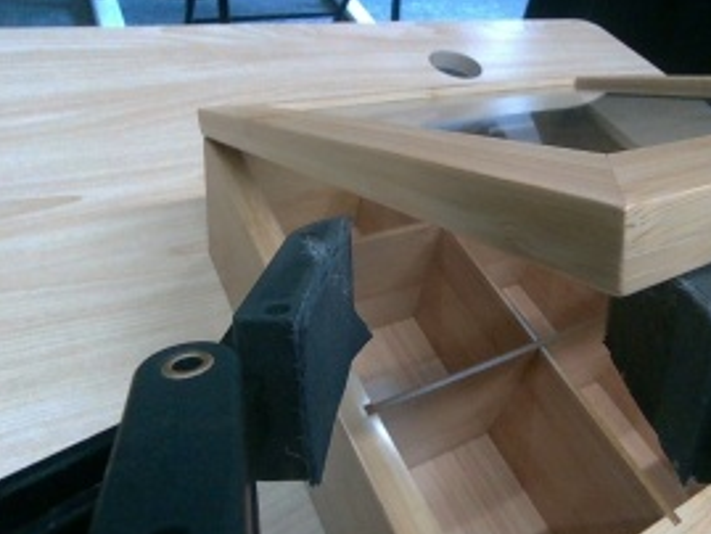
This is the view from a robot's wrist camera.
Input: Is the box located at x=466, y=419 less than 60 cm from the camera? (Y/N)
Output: Y
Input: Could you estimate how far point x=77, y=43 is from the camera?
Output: Measured from the camera, point x=77, y=43 is 43.5 cm away.
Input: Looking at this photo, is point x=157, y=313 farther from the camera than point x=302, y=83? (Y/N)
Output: N
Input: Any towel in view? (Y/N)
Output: N
